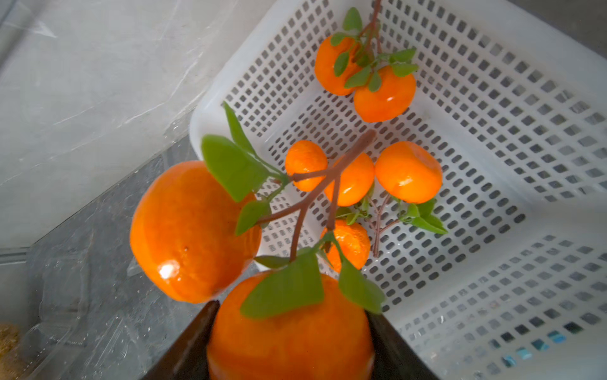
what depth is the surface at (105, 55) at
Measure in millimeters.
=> 244 millimeters.
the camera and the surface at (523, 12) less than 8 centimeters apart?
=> No.
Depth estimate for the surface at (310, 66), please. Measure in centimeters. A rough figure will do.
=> 26 centimeters.
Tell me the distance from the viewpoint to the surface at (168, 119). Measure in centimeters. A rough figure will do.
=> 37 centimeters.
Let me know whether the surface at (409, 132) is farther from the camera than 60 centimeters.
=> No.
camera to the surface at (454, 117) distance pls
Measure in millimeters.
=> 226 millimeters.
